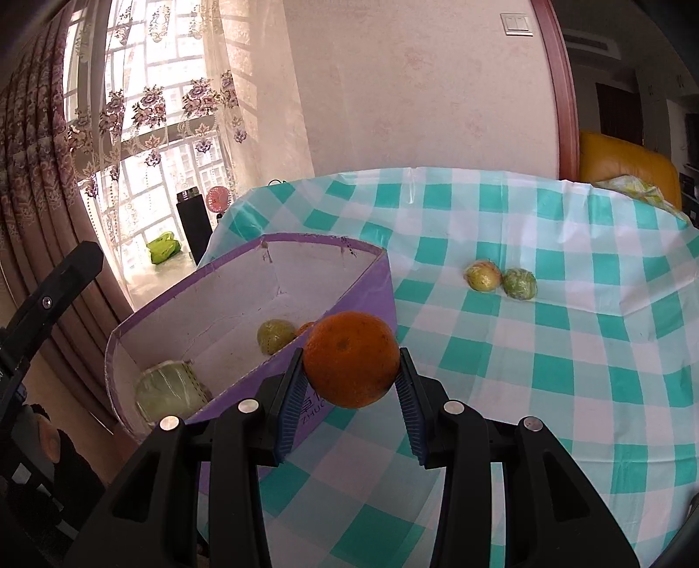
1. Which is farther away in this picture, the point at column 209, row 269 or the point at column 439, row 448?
the point at column 209, row 269
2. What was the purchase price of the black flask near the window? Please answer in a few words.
The photo cannot show that.
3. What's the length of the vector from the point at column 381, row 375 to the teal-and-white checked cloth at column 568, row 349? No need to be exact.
approximately 0.31 m
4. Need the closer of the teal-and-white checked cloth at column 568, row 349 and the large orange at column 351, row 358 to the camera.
the large orange
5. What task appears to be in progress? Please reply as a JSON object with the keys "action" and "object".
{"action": "holding a fruit in the gripper beside an open box, apparently to move it into or out of the box", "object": "round orange fruit"}
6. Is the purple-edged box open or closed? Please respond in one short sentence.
The purple-edged box is open.
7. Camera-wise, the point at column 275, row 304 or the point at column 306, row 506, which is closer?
the point at column 306, row 506
